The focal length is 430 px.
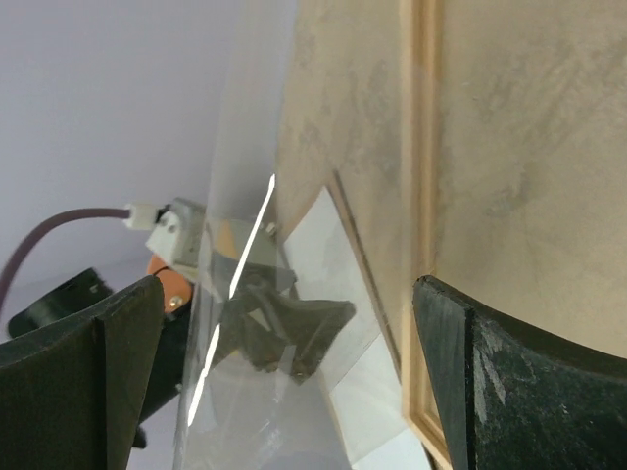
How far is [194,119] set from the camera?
62.4 cm

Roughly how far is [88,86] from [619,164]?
1.772 ft

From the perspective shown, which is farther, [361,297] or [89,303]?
[361,297]

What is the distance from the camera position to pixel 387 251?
435 millimetres

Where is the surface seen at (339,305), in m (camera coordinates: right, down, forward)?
(0.022, 0.062, 0.374)

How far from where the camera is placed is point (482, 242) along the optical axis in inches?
12.05

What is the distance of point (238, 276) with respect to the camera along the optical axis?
1.011ft

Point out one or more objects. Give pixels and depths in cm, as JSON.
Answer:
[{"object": "rail", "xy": [418, 146], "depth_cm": 34.2}]

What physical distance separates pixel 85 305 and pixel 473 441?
0.281m

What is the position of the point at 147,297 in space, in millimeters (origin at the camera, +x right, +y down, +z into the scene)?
(-52, 19, 129)

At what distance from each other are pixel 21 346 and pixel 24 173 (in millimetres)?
622

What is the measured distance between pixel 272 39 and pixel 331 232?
264 millimetres

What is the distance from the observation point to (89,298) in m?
0.301

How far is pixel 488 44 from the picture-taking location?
0.853 ft

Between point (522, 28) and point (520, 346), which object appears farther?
point (522, 28)

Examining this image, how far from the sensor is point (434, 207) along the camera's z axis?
0.345 metres

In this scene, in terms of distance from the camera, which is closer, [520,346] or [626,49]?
[520,346]

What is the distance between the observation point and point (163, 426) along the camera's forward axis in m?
0.755
